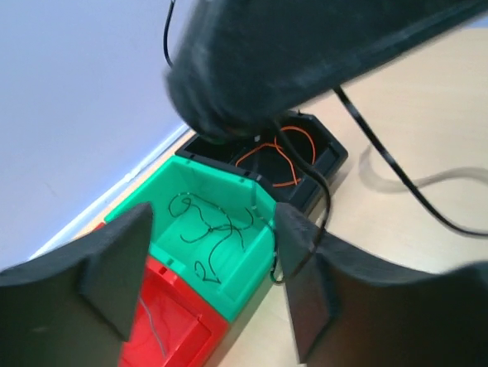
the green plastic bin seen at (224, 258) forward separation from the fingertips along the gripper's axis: 7.6 cm
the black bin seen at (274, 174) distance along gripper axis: 20.0 cm
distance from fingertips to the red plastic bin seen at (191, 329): 17.8 cm
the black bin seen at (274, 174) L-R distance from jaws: 7.4 cm right
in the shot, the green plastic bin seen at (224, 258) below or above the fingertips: below
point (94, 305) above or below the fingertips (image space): below
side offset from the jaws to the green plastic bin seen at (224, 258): 0.5 cm right
